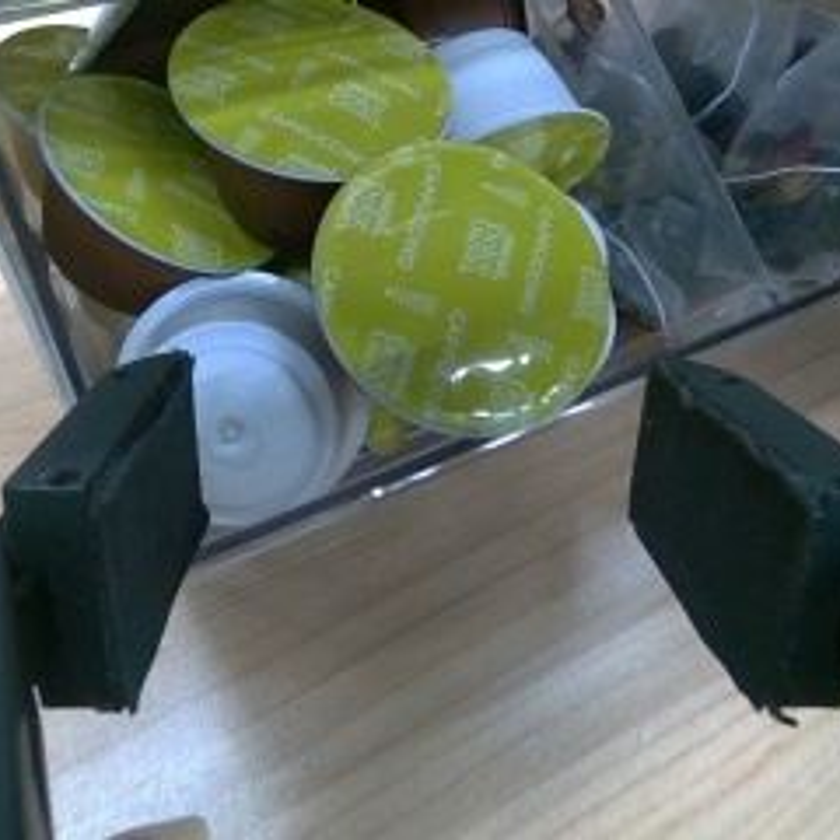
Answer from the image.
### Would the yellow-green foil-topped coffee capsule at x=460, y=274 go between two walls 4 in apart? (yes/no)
yes

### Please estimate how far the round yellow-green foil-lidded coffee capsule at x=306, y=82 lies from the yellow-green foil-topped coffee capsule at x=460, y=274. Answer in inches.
1.9 in

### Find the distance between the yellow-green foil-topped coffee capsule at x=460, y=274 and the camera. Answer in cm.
12.7 cm

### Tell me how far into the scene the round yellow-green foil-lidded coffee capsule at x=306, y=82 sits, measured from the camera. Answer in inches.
5.4 in

